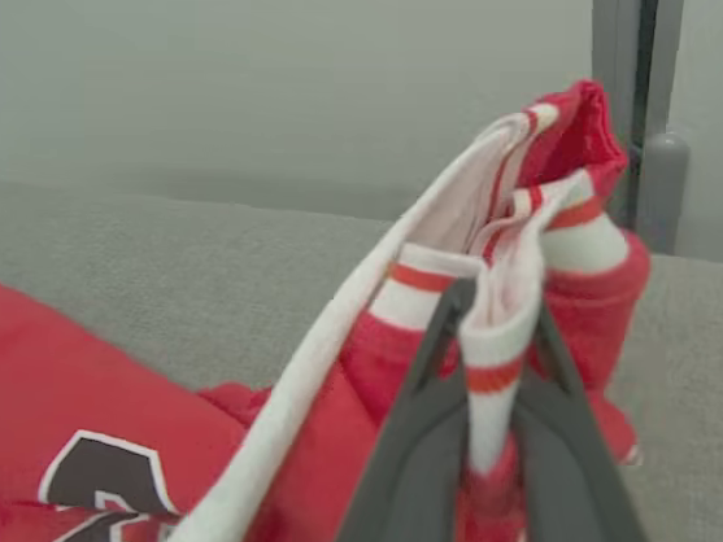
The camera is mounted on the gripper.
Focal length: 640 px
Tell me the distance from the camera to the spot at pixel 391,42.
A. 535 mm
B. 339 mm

A.

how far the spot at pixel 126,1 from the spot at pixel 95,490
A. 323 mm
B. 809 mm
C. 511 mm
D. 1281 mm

C.

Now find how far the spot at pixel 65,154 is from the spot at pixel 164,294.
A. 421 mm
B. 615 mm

B.

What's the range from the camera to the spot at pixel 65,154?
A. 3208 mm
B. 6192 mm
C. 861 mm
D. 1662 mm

C.

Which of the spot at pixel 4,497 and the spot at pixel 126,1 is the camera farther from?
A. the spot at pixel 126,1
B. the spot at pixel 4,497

A.

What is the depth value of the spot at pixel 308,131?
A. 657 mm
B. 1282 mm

A.

